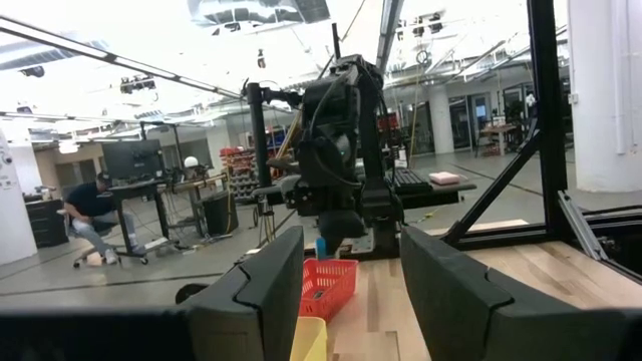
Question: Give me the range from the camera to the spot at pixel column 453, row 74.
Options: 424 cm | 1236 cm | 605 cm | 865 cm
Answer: 424 cm

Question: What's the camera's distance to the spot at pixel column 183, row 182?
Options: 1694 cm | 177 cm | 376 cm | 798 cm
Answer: 376 cm

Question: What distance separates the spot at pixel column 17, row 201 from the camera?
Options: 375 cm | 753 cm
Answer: 375 cm

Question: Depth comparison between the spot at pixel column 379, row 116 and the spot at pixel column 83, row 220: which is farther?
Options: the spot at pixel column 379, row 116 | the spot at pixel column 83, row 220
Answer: the spot at pixel column 83, row 220

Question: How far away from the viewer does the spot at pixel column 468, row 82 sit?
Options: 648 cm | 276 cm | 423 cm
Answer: 423 cm

